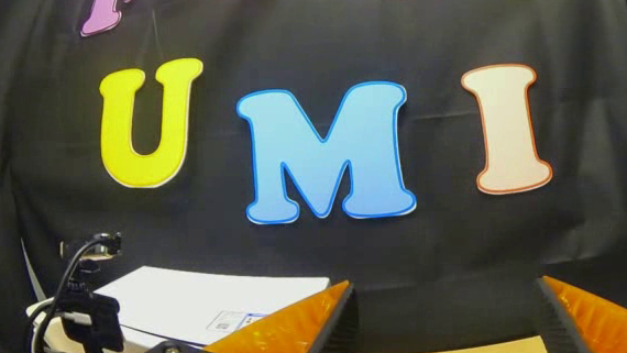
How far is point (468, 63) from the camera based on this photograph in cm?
62.6

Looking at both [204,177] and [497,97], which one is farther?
[204,177]

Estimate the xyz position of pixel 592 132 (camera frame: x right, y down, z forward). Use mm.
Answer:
(577, -96, 561)

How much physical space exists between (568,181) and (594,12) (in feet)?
1.550

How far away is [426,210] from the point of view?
65.2 centimetres

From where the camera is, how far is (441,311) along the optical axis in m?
0.637

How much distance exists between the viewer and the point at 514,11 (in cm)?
60.0

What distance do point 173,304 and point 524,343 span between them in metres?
0.659

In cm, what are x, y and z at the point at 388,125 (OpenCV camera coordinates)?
(14.4, -11.0, 65.8)

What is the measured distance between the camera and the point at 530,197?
60.9cm

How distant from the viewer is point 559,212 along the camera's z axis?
0.592m

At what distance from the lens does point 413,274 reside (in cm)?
65.4

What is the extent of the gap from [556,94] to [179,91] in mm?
816

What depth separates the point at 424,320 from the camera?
2.111 feet

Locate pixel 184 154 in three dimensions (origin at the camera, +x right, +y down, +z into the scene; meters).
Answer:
(-0.280, -0.043, 0.712)

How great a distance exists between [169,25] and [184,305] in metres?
0.652

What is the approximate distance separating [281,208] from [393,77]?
1.206ft

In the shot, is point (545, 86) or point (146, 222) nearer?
point (545, 86)

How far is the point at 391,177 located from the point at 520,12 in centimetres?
51.3

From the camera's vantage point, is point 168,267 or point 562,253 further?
point 168,267

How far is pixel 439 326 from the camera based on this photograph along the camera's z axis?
63.7 centimetres
